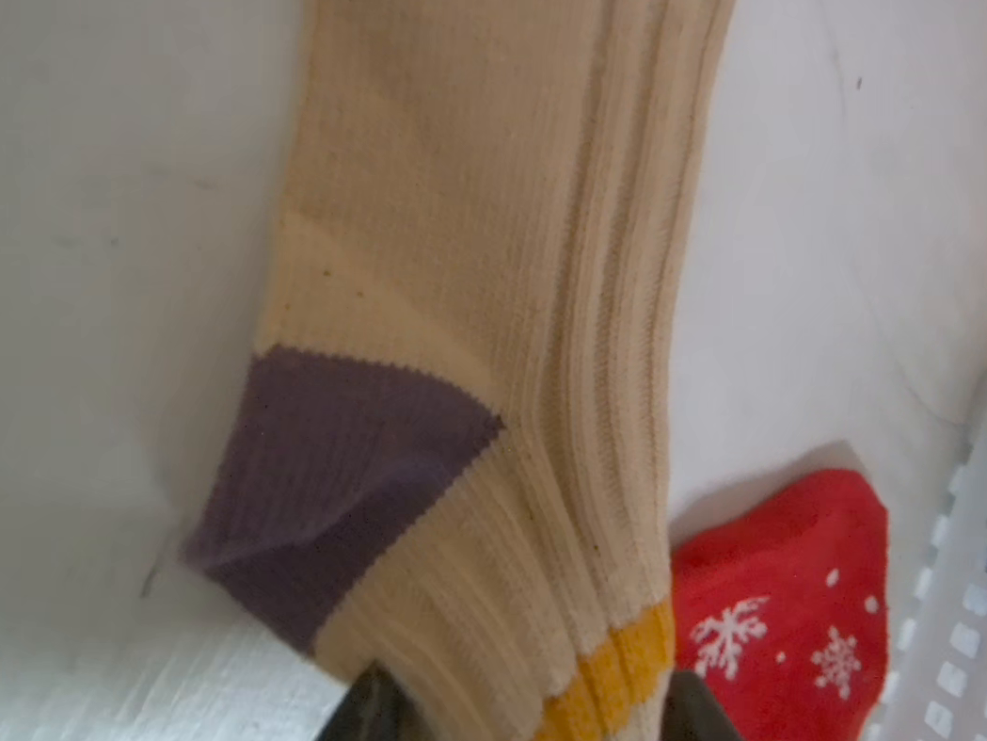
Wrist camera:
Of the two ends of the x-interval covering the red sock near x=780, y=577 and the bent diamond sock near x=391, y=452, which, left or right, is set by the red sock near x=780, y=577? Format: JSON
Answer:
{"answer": "right"}
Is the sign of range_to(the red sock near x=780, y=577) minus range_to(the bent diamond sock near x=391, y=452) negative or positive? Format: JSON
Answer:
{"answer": "positive"}
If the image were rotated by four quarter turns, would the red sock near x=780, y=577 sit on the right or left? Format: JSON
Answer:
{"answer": "right"}
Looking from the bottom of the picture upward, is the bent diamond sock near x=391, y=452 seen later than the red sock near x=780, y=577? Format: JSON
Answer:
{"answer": "yes"}
